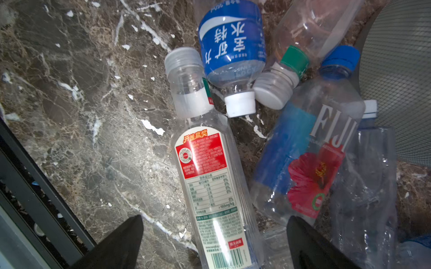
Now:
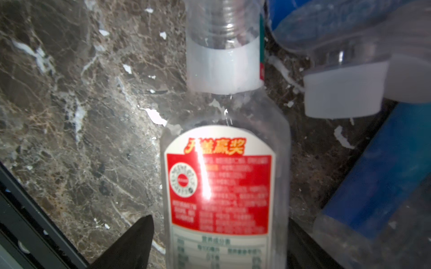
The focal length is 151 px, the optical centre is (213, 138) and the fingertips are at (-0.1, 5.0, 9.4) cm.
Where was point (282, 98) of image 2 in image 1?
[222, 111]
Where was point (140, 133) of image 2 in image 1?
[137, 135]
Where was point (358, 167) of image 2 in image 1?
[267, 146]
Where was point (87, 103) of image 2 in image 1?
[103, 117]
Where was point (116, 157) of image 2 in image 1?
[120, 152]
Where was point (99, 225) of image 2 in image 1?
[103, 204]
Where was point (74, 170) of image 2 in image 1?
[89, 163]
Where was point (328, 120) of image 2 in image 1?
[249, 122]
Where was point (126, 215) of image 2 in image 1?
[125, 194]
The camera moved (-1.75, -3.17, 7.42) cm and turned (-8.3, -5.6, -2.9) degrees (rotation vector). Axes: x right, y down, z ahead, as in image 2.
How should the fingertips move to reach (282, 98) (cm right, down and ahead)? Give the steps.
Match in image 1: (222, 111)
Lens distortion: small
With the camera's turn undone = (222, 111) rotated by (8.3, 5.6, 2.9) degrees = (240, 88)
Parallax in x = 240 - 282 = -42 px
Pixels from centre = 240 - 213 = 27 px
Depth = (focal length * move right - pixels from centre * move ahead) / parallax = (151 * (-1.75) - 27 * 7.42) / (-42) = (-264.25 - 200.34) / (-42) = -464.59 / (-42) = 11.1 cm
Right of the camera = (x - centre x) * depth / focal length = (282 - 213) * 11.1 / 151 = 5.1 cm
Down from the camera = (y - centre y) * depth / focal length = (98 - 138) * 11.1 / 151 = -2.9 cm
From the fingertips = (right, down, depth) - fingertips = (5.1, -2.9, 11.1) - (-0.1, 5.0, 9.4) = (5.2, -7.9, 1.7) cm
If I closed now, would that point be between the fingertips? no
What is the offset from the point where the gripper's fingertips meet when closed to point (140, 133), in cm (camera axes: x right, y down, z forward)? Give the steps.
Match in image 1: (137, 135)
Lens distortion: small
With the camera's turn undone = (137, 135) rotated by (8.3, 5.6, 2.9) degrees = (155, 110)
Parallax in y = 110 - 133 = -23 px
Pixels from centre = 110 - 138 = -28 px
Depth = (focal length * move down - pixels from centre * move ahead) / parallax = (151 * (-3.17) - (-28) * 7.42) / (-23) = (-478.67 - (-207.76)) / (-23) = -270.91 / (-23) = 11.8 cm
Right of the camera = (x - centre x) * depth / focal length = (140 - 213) * 11.8 / 151 = -5.7 cm
Down from the camera = (y - centre y) * depth / focal length = (133 - 138) * 11.8 / 151 = -0.4 cm
From the fingertips = (right, down, depth) - fingertips = (-5.7, -0.4, 11.8) - (-0.1, 5.0, 9.4) = (-5.6, -5.4, 2.4) cm
If I closed now, would that point be between the fingertips? no
